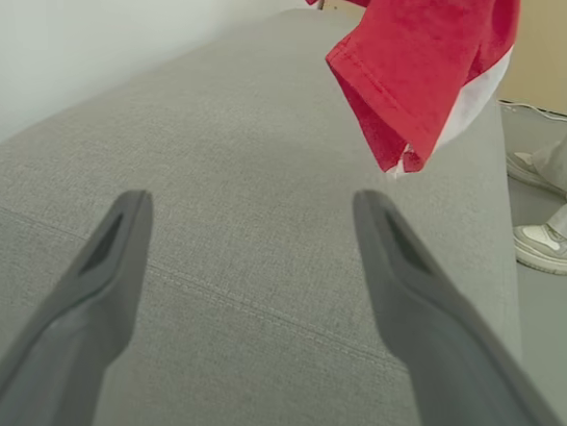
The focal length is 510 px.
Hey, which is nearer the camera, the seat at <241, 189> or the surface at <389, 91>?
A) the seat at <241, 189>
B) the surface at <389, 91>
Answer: B) the surface at <389, 91>
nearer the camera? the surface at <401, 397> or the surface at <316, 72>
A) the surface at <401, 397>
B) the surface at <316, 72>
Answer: A) the surface at <401, 397>
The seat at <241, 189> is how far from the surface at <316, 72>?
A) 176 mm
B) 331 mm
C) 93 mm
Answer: B) 331 mm
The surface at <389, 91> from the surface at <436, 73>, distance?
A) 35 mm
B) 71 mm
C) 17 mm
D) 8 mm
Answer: A) 35 mm
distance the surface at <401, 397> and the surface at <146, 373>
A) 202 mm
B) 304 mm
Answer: A) 202 mm
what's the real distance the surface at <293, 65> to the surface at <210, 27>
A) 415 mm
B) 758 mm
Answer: A) 415 mm
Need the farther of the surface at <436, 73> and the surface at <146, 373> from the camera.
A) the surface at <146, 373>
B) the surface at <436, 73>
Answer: A) the surface at <146, 373>
